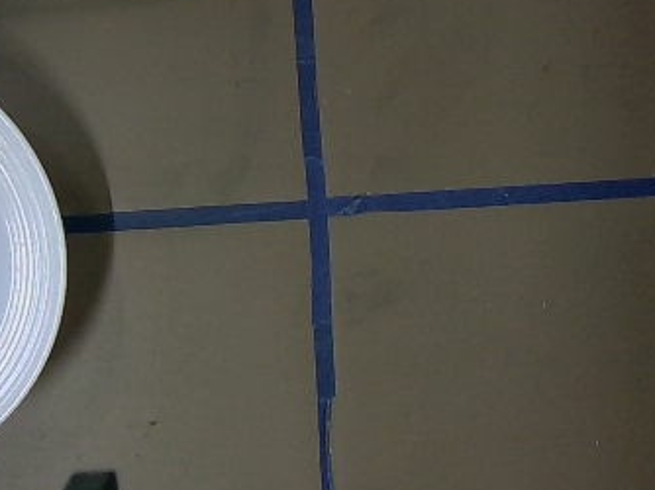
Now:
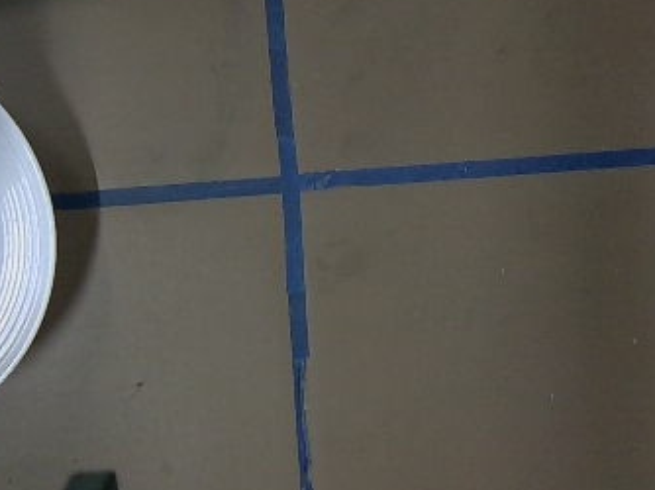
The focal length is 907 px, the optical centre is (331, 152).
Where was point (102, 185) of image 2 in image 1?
[117, 207]
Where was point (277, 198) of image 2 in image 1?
[303, 224]
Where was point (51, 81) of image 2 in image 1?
[65, 95]
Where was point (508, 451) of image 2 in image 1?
out of view
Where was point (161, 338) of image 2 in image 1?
[177, 372]
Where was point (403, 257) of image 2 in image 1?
[438, 288]
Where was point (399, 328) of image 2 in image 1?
[433, 365]
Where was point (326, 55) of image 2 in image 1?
[358, 71]
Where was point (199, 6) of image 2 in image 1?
[223, 17]
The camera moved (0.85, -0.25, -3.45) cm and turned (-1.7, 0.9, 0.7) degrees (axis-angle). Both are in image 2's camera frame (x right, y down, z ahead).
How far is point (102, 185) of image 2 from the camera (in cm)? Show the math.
In image 1: (117, 207)
Lens distortion: small
Corrected for the turn = (117, 207) rotated by (1.7, -0.9, -0.7) degrees = (103, 183)
Parallax in y = 183 - 185 = -2 px, too small to triangulate
Depth ≈ 50.8 cm
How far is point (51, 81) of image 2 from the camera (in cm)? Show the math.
In image 1: (65, 95)
Lens distortion: small
Corrected for the turn = (65, 95) rotated by (1.7, -0.9, -0.7) degrees = (48, 71)
Parallax in y = 71 - 81 = -10 px
Pixels from centre = 71 - 152 = -81 px
Depth = (focal length * move down - pixels from centre * move ahead) / parallax = (907 * (-0.25) - (-81) * (-3.45)) / (-10) = (-226.75 - 279.45) / (-10) = -506.2 / (-10) = 50.6 cm
